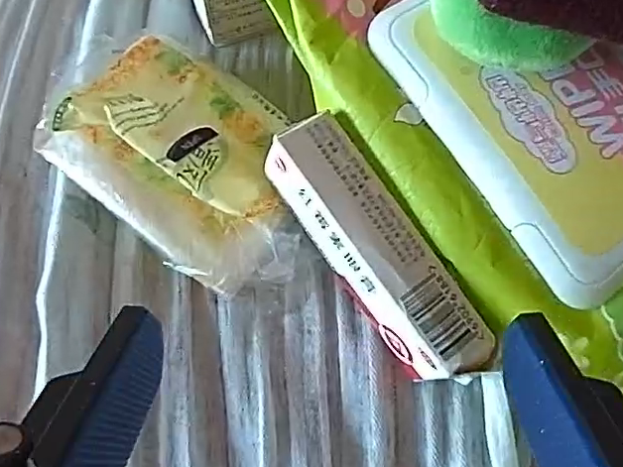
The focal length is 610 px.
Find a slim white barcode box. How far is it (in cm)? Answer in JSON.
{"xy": [379, 243], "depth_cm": 14.2}
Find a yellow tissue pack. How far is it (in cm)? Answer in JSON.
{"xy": [170, 155], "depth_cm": 16.2}
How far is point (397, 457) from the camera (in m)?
0.14
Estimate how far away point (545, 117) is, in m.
0.14
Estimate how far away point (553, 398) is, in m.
0.09
